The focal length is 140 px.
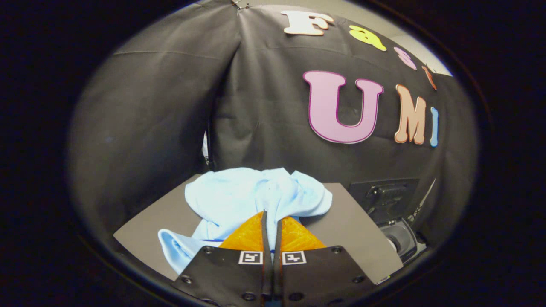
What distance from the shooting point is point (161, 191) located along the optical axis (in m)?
0.23

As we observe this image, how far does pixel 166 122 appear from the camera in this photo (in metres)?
0.21

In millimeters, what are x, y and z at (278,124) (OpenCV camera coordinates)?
(6, -140, 475)

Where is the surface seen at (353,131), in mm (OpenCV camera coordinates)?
(281, -118, 449)

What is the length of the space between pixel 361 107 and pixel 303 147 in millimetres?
283

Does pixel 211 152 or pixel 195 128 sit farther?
pixel 211 152

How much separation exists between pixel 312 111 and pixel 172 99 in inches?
16.56

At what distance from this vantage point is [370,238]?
12.8cm

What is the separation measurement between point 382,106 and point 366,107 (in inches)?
3.37

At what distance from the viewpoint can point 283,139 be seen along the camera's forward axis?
49.5 cm

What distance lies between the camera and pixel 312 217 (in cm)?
19.6

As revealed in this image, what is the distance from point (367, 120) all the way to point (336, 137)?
145 mm

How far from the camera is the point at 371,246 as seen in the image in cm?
11.4

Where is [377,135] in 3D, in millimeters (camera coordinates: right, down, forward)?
(394, -107, 439)

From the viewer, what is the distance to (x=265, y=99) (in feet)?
1.43

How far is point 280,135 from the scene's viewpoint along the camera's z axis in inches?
19.32

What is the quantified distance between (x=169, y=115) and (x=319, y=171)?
1.736 feet

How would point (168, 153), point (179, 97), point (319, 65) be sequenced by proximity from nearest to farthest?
1. point (179, 97)
2. point (168, 153)
3. point (319, 65)

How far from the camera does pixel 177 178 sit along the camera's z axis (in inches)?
11.04

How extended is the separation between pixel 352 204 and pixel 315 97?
1.287 ft

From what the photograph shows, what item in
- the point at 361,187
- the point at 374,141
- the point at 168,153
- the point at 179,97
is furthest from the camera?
the point at 374,141

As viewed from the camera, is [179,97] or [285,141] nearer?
[179,97]

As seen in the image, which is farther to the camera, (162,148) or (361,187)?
(361,187)
